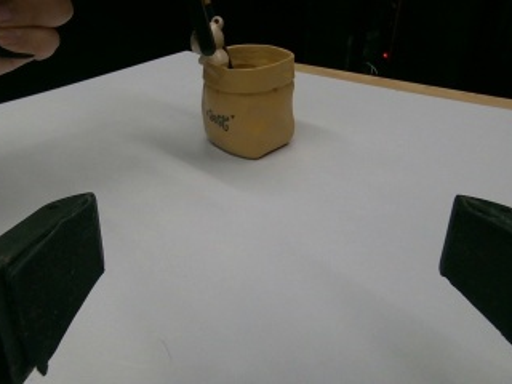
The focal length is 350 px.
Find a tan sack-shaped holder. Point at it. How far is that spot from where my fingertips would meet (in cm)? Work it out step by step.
Where the fingertips would meet: at (266, 212), depth ≈ 11.2 cm
Tan sack-shaped holder: at (248, 116), depth ≈ 27.4 cm
Ahead = object depth - fingertip depth = 27.4 - 11.2 = 16.2 cm
Right of the fingertips ≈ -0.1 cm
Down from the fingertips ≈ -6.6 cm
Total distance = √(ahead² + right² + down²) = √(16.2² + (-0.1)² + (-6.6)²) = 17.5 cm
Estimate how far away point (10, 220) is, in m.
0.250
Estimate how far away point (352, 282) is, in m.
0.182
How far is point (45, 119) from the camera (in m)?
0.409
